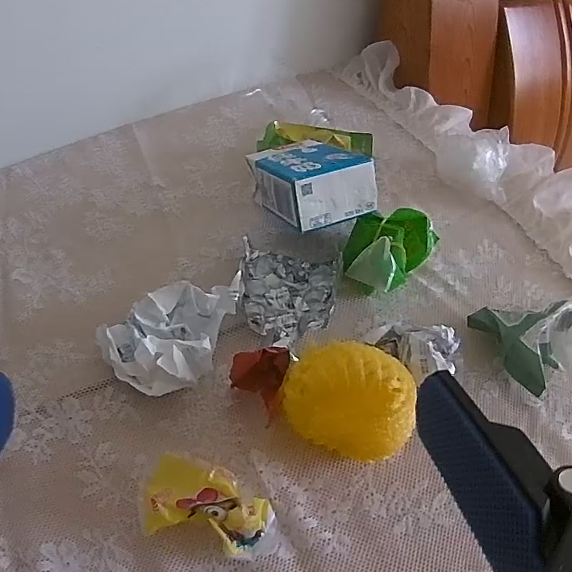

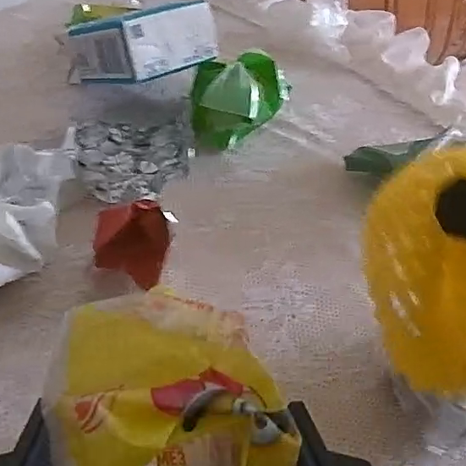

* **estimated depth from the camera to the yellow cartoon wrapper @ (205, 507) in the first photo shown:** 23 cm
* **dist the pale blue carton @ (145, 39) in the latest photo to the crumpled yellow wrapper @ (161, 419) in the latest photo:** 25 cm
